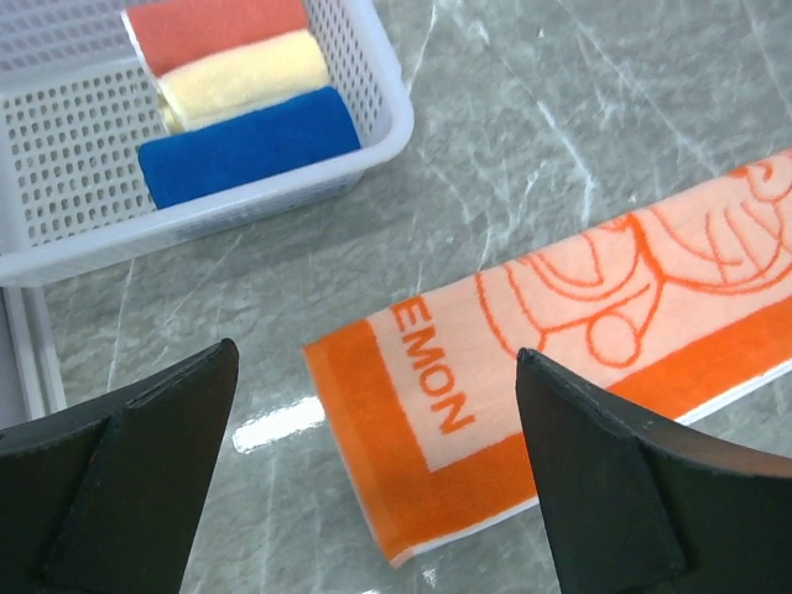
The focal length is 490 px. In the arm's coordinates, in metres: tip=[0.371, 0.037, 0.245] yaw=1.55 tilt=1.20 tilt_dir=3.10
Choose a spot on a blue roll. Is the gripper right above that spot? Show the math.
Blue roll: pixel (249, 141)
Spot straight below the gripper: (369, 416)
Gap right in the picture ~ -0.094 m
Gap up in the picture ~ 0.187 m
Picture right, in the arm's axes = (cos(yaw), sin(yaw)) = (cos(1.55), sin(1.55)) = (0.021, 1.000)
Picture up, in the arm's axes = (-sin(yaw), cos(yaw)) = (-1.000, 0.021)
Move = gap right * picture right + gap up * picture up = -0.094 * (0.021, 1.000) + 0.187 * (-1.000, 0.021) = (-0.189, -0.090) m
Goal = tip + move = (0.371, 0.037) + (-0.189, -0.090) = (0.182, -0.053) m
Length of the move = sqrt((-0.189)**2 + (-0.090)**2) = 0.209 m
Lined up (within 0.02 m)? 0.209 >= 0.02, so no
